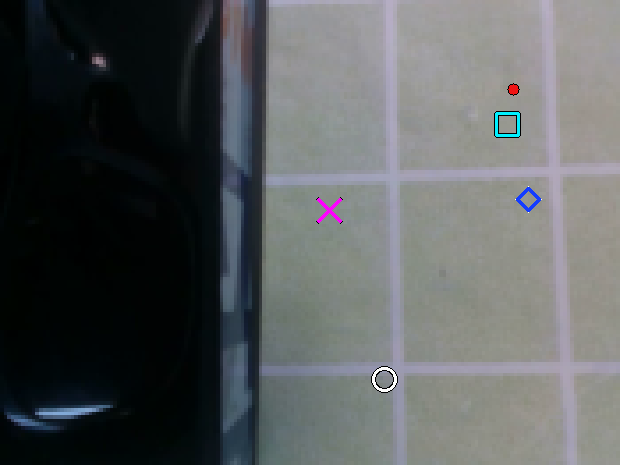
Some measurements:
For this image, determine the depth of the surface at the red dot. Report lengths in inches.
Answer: 6.0 inches
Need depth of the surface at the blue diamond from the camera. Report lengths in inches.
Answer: 5.9 inches
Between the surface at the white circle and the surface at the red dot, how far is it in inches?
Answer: 3.1 inches
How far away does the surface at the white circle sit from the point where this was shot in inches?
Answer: 5.8 inches
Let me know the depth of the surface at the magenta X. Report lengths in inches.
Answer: 6.0 inches
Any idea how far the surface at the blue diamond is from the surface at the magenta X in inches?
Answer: 1.9 inches
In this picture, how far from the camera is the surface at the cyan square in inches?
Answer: 6.0 inches
